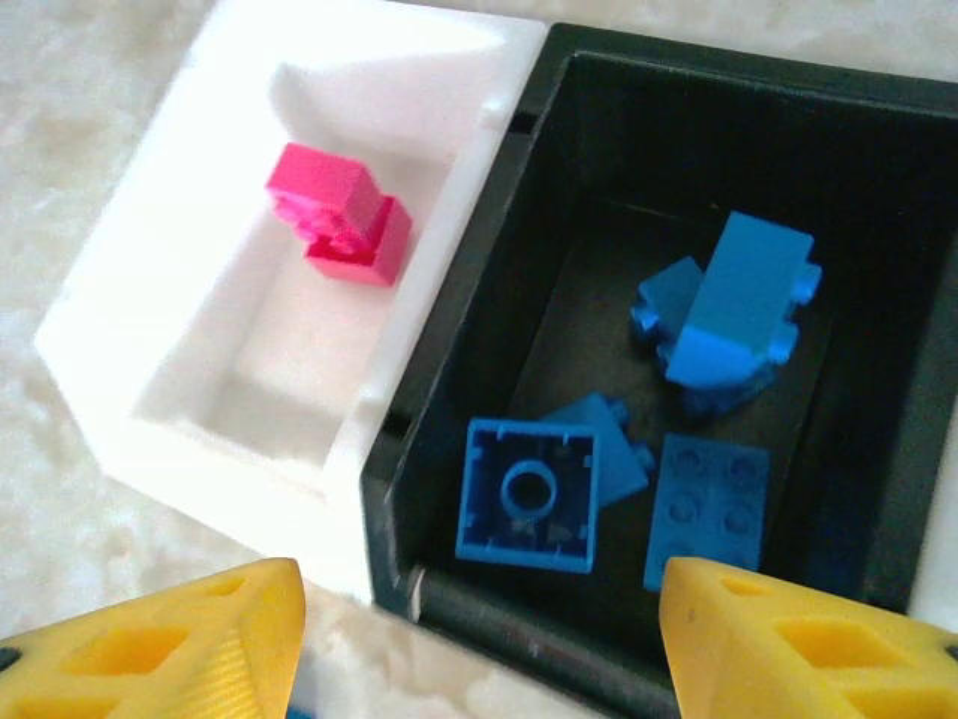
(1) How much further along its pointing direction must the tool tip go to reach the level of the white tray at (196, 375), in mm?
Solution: 144 millimetres
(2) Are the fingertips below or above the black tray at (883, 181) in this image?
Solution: below
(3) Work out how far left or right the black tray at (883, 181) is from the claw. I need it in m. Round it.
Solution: right 0.11 metres
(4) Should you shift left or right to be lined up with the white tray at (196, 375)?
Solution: left
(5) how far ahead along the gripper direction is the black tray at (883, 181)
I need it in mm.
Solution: 93 millimetres
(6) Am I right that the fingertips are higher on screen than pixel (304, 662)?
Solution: yes
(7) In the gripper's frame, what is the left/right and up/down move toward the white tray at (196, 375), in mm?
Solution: left 115 millimetres, down 34 millimetres
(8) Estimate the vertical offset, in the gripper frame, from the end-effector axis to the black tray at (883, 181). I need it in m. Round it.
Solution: up 0.05 metres
